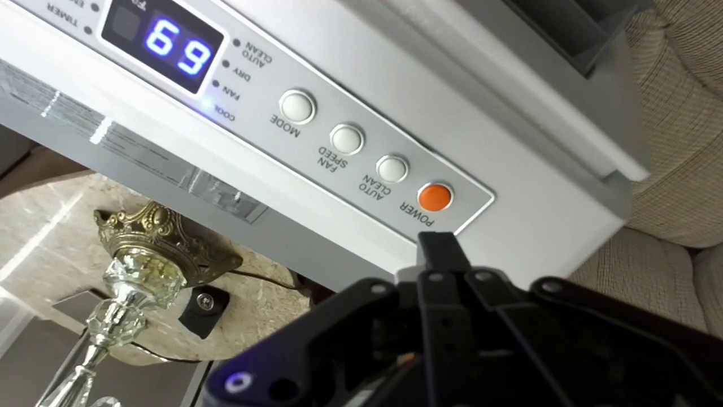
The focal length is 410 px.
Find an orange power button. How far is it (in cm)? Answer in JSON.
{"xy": [435, 197], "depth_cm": 20.7}
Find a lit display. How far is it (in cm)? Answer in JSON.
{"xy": [176, 45], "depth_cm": 17.1}
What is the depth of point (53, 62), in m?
0.17
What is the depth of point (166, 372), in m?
1.45
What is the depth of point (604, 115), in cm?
20.4
